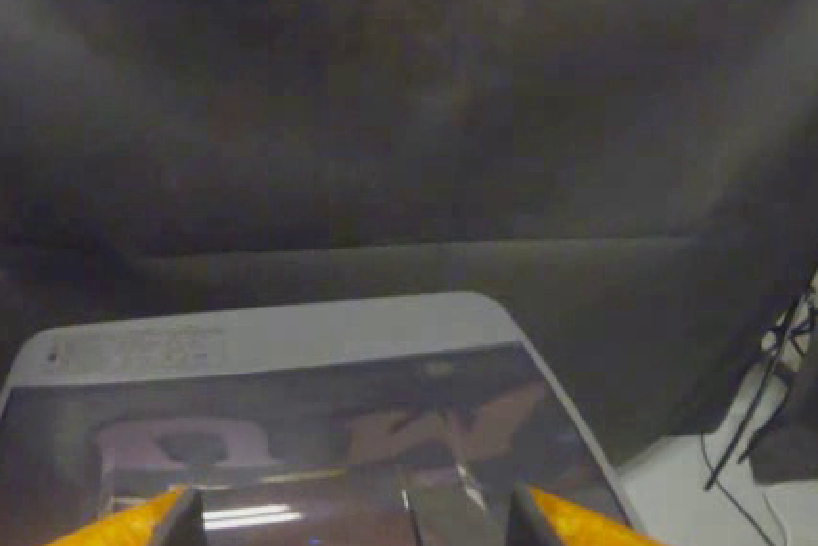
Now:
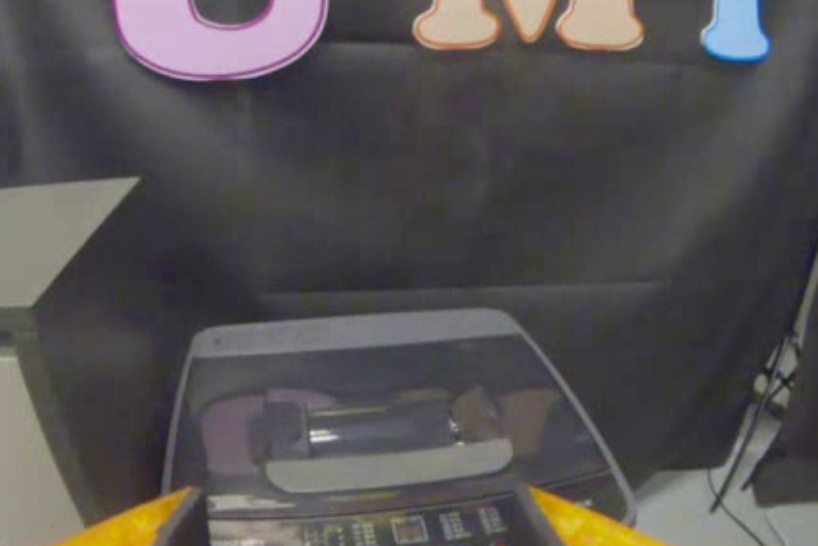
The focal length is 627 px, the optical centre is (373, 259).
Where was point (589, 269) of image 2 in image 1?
[598, 223]
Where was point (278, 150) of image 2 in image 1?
[156, 54]
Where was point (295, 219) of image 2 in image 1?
[183, 157]
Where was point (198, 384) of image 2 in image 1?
[22, 441]
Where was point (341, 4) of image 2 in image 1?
out of view
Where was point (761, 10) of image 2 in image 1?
out of view
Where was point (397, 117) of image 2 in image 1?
[331, 4]
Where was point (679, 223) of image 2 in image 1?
[717, 165]
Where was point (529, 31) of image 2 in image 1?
out of view
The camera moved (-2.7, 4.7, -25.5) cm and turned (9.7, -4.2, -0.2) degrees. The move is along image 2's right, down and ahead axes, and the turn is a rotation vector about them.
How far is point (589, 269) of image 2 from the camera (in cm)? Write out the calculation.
Match in image 1: (598, 223)
Lens distortion: too large to triangulate
Depth ~ 86.8 cm
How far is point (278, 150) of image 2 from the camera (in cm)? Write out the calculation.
Match in image 1: (156, 54)
Lens distortion: too large to triangulate
Depth ~ 76.4 cm
